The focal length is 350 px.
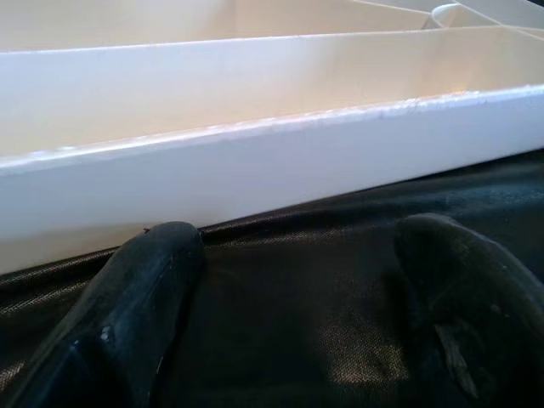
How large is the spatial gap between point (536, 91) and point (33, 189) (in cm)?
15.3

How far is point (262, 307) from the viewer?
96 millimetres

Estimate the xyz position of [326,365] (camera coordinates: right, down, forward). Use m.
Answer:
(0.014, 0.042, 0.087)

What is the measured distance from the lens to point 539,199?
0.455 feet

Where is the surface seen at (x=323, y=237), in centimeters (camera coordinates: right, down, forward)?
(1.7, 1.2, 11.2)

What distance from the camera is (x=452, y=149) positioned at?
13.3cm

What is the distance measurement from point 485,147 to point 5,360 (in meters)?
0.172

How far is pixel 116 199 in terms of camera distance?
0.080 meters

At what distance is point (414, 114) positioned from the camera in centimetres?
9.9

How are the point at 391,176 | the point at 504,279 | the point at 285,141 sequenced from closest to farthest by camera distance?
the point at 504,279 < the point at 285,141 < the point at 391,176

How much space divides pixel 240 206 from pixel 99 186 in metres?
0.042

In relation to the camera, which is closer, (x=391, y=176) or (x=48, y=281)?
(x=48, y=281)

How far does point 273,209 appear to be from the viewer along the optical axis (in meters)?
0.114

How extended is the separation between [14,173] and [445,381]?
9.9 centimetres

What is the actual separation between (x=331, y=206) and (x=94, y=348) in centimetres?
8.3

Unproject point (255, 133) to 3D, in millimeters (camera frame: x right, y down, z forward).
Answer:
(-4, -15, 79)

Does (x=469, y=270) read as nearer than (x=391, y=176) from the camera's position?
Yes

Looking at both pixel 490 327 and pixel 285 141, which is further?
pixel 285 141

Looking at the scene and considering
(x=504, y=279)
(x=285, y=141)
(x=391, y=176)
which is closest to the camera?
(x=504, y=279)

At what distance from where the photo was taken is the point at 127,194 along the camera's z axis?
0.081 meters

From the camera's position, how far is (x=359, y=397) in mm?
81

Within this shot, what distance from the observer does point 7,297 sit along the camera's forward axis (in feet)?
0.276
